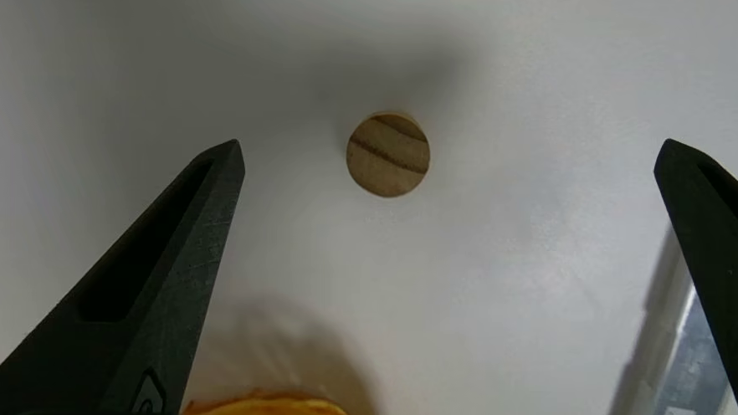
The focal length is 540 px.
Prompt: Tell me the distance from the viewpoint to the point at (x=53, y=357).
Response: About 2.8 in from the camera.

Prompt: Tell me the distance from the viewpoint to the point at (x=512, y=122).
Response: About 8.8 in from the camera.

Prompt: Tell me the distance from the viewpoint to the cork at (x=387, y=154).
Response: About 8.1 in from the camera.

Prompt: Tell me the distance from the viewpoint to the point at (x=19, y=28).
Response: About 8.9 in from the camera.

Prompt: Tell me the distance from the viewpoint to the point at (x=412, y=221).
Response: About 9.2 in from the camera.

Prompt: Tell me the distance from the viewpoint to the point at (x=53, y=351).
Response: About 2.8 in from the camera.

